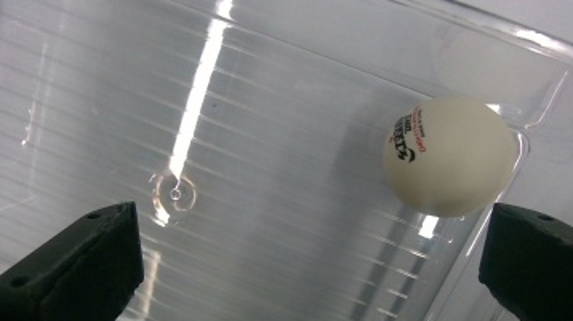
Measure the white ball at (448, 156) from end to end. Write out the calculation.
True span ~ 3.8 cm
Endpoints: (413, 109), (485, 205)
Apparent span = sqrt((485 - 413)**2 + (205 - 109)**2) = 120 px
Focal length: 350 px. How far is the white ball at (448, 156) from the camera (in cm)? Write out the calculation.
Distance = focal length * true span / apparent span = 350 * 3.8 / 120 = 11.1 cm
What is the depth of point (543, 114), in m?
0.136
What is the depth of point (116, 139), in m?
0.161
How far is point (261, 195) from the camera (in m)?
0.158
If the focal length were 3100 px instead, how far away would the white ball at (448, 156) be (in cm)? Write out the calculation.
Distance = focal length * true span / apparent span = 3100 * 3.8 / 120 = 98.2 cm
